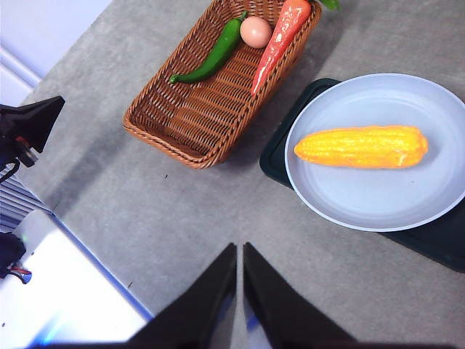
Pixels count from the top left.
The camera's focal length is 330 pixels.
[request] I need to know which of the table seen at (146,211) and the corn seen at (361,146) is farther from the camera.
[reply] The table
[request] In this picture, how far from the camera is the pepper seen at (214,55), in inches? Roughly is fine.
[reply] 20 in
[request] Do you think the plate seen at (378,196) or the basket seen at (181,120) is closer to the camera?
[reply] The plate
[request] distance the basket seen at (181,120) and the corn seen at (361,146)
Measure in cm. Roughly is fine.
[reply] 29 cm
